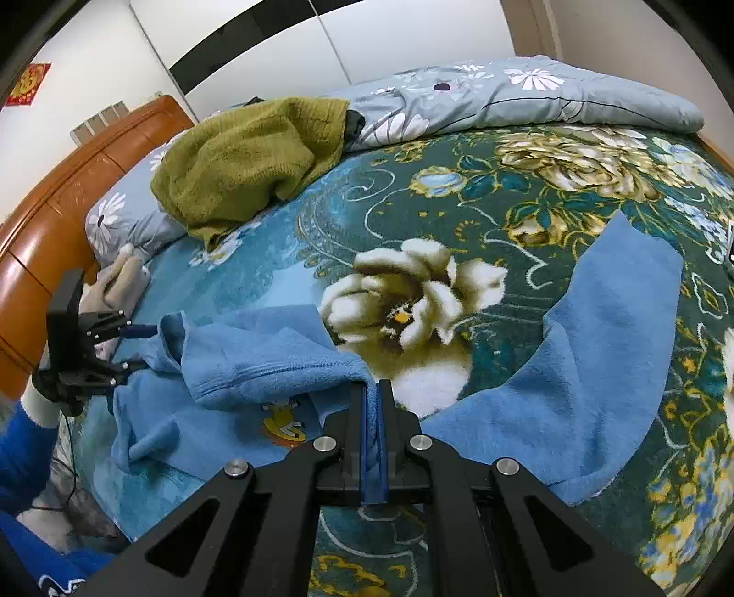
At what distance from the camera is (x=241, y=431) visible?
17.8cm

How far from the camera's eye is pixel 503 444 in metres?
0.114

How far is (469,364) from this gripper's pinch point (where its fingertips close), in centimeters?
7.4

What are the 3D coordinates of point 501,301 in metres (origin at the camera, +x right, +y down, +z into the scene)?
(0.096, -0.010, 0.184)

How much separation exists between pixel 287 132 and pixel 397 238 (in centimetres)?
32.6

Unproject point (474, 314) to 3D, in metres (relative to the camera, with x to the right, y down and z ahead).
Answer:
(0.075, -0.001, 0.187)

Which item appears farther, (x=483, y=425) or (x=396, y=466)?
(x=483, y=425)

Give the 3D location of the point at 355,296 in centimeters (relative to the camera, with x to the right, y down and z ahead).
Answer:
(-0.9, -1.6, 23.8)

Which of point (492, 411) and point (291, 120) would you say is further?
point (291, 120)

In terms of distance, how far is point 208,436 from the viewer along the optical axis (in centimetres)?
18.3

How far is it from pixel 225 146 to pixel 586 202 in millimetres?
526

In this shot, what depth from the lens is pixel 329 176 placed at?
432mm

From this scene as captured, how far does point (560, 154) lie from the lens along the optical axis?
0.261 meters

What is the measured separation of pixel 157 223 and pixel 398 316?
744 millimetres

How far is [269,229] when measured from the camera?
0.396 metres

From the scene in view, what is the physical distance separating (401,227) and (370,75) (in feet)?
5.201

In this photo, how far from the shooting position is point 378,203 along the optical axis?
1.052 feet

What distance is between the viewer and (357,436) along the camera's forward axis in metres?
0.084

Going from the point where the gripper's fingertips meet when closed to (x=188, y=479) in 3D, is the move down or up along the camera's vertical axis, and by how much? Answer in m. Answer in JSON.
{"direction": "down", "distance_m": 0.109}

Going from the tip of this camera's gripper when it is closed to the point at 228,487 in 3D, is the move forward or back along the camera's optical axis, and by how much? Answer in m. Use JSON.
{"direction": "back", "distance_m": 0.073}

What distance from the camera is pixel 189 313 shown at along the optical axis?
0.353 meters

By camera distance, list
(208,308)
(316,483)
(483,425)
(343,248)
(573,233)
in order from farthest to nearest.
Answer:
(208,308)
(343,248)
(573,233)
(483,425)
(316,483)

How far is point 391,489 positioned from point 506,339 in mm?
136

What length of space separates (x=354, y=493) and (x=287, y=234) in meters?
0.349

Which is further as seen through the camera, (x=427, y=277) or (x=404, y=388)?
(x=427, y=277)

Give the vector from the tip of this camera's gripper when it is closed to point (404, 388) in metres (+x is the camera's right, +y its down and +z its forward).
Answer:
(0.023, 0.010, 0.045)

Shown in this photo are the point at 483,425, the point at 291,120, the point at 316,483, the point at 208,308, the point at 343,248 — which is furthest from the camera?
the point at 291,120
